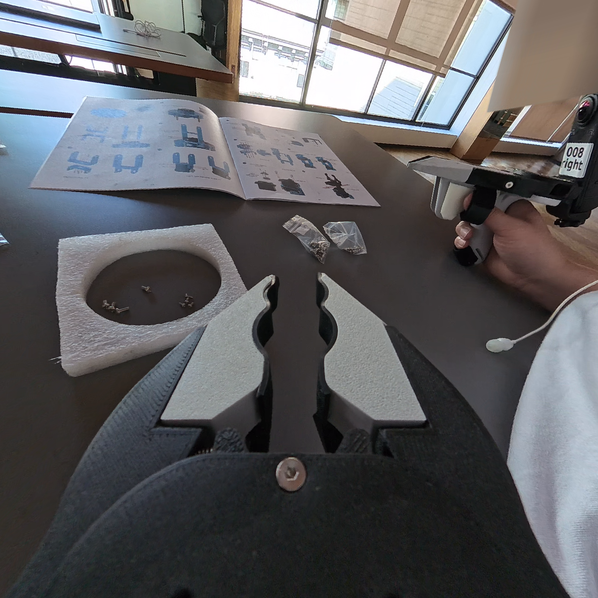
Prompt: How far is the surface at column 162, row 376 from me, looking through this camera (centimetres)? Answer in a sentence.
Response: From where the picture was taken, the surface at column 162, row 376 is about 7.5 centimeters away.

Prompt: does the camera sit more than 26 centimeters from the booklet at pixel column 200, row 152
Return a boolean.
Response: true

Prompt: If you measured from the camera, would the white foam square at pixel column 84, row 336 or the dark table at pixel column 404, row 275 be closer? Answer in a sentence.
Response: Comparing the white foam square at pixel column 84, row 336 and the dark table at pixel column 404, row 275, the smaller distance from the camera belongs to the white foam square.

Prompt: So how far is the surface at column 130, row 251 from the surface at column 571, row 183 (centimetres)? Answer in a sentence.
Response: The segment joining the surface at column 130, row 251 and the surface at column 571, row 183 has a length of 41.6 centimeters.

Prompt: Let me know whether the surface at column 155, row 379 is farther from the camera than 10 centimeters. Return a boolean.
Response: false

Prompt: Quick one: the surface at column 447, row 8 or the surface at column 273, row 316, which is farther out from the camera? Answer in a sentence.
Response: When the surface at column 273, row 316 and the surface at column 447, row 8 are compared by camera distance, the farther is the surface at column 447, row 8.

